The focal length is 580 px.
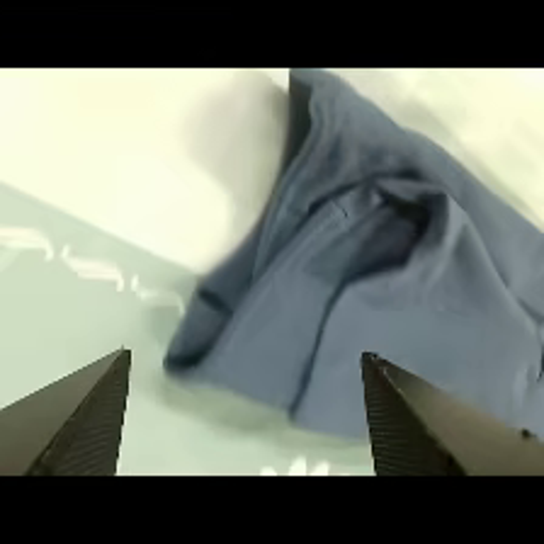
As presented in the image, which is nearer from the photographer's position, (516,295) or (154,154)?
(154,154)

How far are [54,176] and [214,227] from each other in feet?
0.254

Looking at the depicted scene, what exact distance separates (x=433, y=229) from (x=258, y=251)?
0.362ft

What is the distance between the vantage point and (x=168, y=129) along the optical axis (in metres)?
0.261

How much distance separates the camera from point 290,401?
0.340m

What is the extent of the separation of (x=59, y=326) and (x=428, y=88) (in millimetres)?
229

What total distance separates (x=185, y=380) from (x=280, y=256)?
0.262ft

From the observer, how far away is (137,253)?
271mm

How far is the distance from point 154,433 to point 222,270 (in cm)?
9.3

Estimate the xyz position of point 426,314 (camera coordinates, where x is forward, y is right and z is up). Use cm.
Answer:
(37.1, 11.0, -2.1)

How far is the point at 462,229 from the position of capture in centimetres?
34.9

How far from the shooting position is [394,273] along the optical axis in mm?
332

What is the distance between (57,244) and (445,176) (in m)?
0.219

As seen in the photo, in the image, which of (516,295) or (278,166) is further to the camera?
(516,295)

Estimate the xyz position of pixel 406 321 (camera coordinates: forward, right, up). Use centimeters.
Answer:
(36.6, 9.6, -2.5)

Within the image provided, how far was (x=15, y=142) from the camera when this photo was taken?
23.5cm

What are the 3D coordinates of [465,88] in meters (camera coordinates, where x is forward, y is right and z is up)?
(0.329, 0.119, 0.109)

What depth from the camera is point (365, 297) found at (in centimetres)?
33.7

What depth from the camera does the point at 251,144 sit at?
28.0 cm

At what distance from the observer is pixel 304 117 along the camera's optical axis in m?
0.284

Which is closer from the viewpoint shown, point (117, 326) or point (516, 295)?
point (117, 326)
